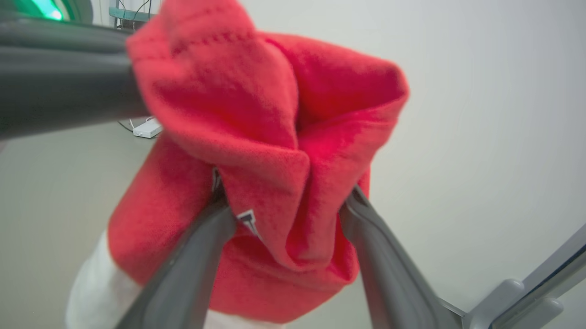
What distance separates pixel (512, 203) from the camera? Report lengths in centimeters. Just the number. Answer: 42.8
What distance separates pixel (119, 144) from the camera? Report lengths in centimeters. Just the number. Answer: 99.8
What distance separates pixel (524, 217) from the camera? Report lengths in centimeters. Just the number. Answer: 42.4
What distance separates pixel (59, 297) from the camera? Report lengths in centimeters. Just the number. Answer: 46.2
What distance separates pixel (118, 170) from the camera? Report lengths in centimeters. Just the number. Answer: 85.3
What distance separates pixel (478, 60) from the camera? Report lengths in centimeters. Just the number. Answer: 39.1
